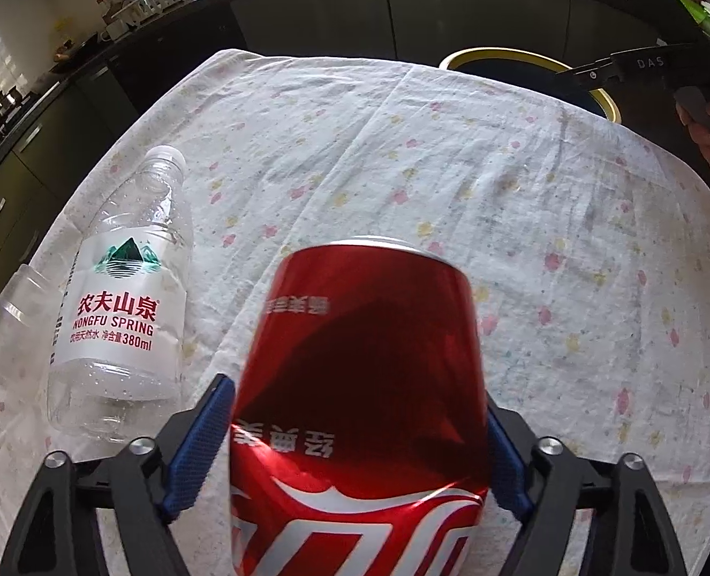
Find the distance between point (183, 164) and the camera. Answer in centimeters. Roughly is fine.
Point (183, 164) sits about 19 cm away.

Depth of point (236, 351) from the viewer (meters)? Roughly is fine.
0.14 m.

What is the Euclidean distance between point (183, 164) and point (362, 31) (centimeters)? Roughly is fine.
The distance is about 69 cm.

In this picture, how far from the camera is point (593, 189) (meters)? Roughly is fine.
The camera is 0.16 m from point (593, 189).

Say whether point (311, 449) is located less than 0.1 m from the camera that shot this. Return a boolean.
True

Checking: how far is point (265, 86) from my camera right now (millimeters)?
That's 267 mm.

